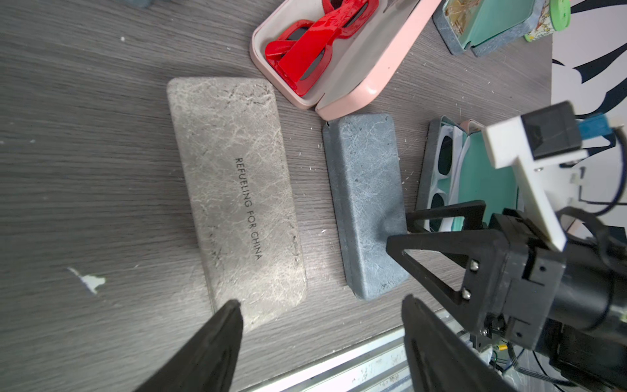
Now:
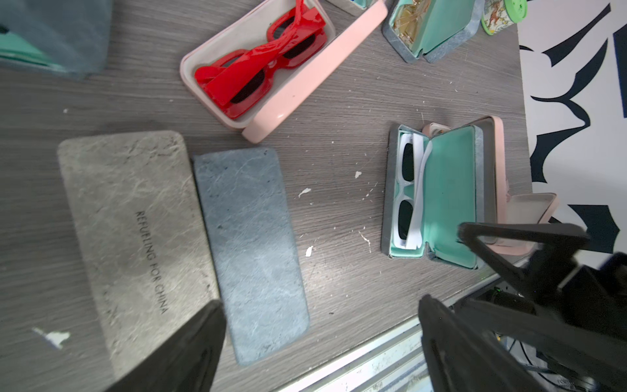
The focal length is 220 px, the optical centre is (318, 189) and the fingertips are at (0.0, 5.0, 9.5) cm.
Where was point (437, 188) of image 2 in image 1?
[470, 186]
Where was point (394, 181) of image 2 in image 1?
[431, 172]
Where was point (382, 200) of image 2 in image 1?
[416, 190]
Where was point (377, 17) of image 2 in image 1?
out of view
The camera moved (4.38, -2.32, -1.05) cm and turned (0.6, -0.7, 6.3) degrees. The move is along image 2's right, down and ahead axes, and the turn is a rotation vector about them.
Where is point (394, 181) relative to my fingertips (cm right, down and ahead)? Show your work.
Same point in image 1: (431, 172)
Lens distortion: small
Without the rotation = (431, 172) rotated by (-0.6, 0.7, -6.3) degrees = (432, 162)
Disparity in x = 432 - 394 = 38 px
Pixels from centre = 432 - 318 = 114 px
Depth = (focal length * move right - pixels from centre * move ahead) / disparity = (220 * 4.38 - 114 * (-1.05)) / 38 = (963.6 - (-119.7)) / 38 = 1083.3 / 38 = 28.5 cm
Right of the camera ~ 9.9 cm
Down from the camera ~ -0.9 cm
Offset = (right, down, depth) - fingertips = (9.9, -0.9, 28.5) - (0.0, 5.0, 9.5) = (9.9, -5.9, 19.0) cm
Between the fingers? no
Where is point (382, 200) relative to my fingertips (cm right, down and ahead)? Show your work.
Same point in image 1: (416, 190)
Lens distortion: small
Without the rotation = (416, 190) rotated by (-0.6, 0.7, -6.3) degrees = (419, 181)
Disparity in x = 419 - 382 = 37 px
Pixels from centre = 419 - 318 = 101 px
Depth = (focal length * move right - pixels from centre * move ahead) / disparity = (220 * 4.38 - 101 * (-1.05)) / 37 = (963.6 - (-106.05)) / 37 = 1069.65 / 37 = 28.9 cm
Right of the camera ~ 8.5 cm
Down from the camera ~ 1.3 cm
Offset = (right, down, depth) - fingertips = (8.5, 1.3, 28.9) - (0.0, 5.0, 9.5) = (8.5, -3.7, 19.4) cm
Between the fingers? no
